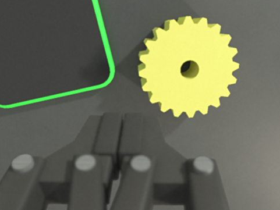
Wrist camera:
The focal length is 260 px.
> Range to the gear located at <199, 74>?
I'd estimate 14.2 centimeters.
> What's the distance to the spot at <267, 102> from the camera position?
Its depth is about 17.1 centimeters.
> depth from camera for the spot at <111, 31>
Somewhere near 15.5 centimeters.
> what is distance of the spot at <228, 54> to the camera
Looks like 13.9 centimeters.
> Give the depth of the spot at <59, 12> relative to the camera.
I'd say 14.4 centimeters.
